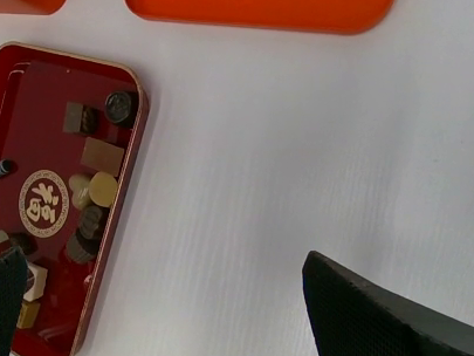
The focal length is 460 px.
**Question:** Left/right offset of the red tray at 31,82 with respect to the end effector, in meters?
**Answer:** Roughly 0.118 meters left for the red tray at 31,82.

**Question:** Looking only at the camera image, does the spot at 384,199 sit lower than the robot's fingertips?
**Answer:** No.

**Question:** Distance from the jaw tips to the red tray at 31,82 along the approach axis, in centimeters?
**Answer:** About 24.6 centimeters, forward only.

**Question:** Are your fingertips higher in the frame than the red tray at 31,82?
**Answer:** No.

